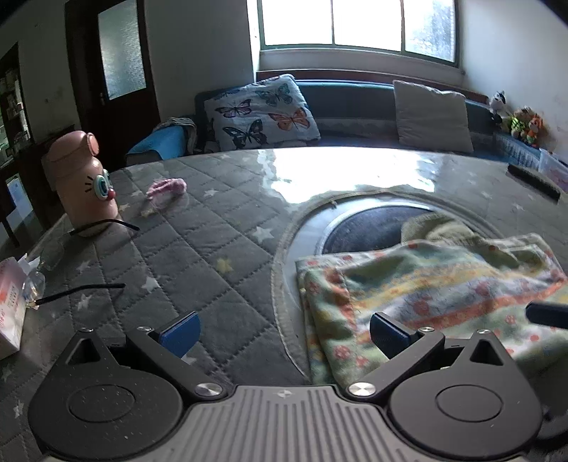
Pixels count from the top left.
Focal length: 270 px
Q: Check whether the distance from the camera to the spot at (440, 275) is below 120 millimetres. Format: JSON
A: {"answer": false}
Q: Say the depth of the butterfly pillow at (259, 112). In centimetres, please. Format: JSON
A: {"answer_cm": 137.6}
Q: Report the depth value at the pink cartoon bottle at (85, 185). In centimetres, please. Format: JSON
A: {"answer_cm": 27.3}
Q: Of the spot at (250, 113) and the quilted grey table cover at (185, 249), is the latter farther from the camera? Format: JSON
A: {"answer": false}
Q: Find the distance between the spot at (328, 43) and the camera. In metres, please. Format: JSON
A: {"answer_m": 1.913}
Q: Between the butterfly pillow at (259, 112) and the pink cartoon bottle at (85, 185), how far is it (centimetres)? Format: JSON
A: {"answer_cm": 131.5}
